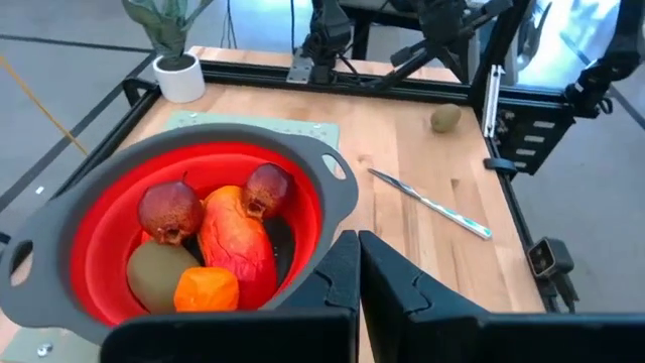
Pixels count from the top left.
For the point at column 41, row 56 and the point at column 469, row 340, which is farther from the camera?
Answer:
the point at column 41, row 56
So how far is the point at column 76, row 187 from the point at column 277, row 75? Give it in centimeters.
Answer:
63.1 cm
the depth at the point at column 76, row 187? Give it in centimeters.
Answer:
24.8 cm
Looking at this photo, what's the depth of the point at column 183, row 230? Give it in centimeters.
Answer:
24.2 cm
